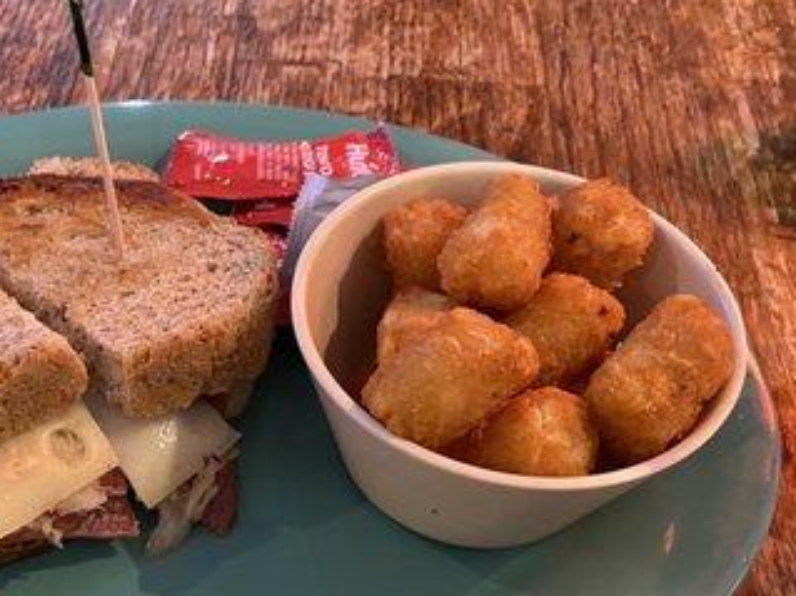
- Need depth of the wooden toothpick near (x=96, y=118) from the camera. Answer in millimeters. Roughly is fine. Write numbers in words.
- Four hundred fifty-five millimetres.
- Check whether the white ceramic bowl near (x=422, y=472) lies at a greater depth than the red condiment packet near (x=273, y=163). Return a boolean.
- False
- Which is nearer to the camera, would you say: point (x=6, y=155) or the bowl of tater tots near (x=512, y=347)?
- The bowl of tater tots near (x=512, y=347).
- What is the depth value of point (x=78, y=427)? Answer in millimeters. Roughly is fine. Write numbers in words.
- Four hundred sixty-eight millimetres.
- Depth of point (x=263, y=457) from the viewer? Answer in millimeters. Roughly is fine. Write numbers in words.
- Four hundred ninety millimetres.
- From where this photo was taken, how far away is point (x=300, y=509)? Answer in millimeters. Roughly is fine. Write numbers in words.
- Four hundred seventy-five millimetres.
